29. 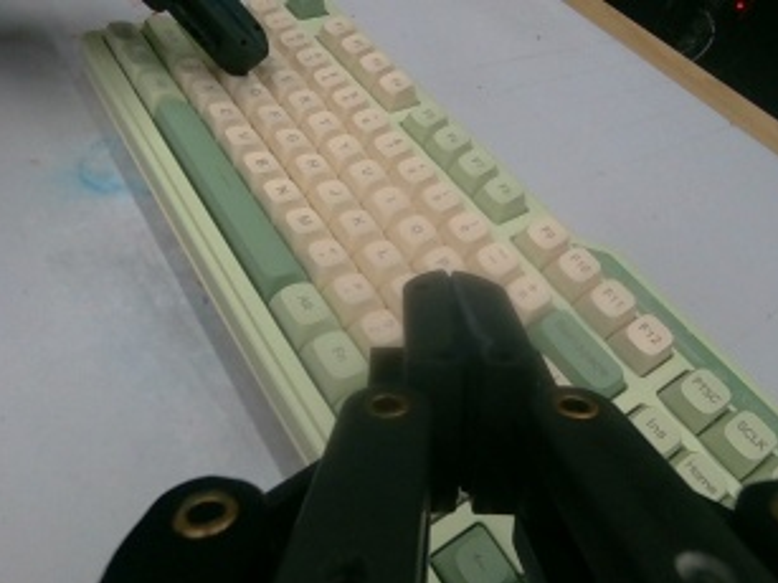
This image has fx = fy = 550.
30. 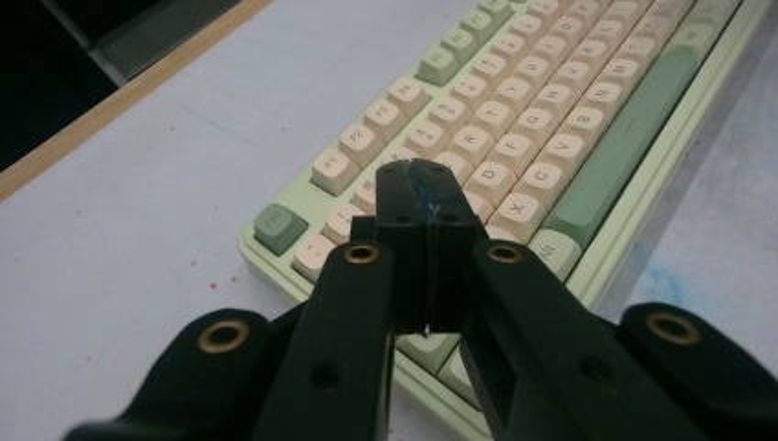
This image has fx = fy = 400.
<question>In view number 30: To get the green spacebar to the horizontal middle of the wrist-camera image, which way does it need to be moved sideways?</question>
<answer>Left.</answer>
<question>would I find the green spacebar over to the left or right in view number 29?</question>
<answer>Left.</answer>
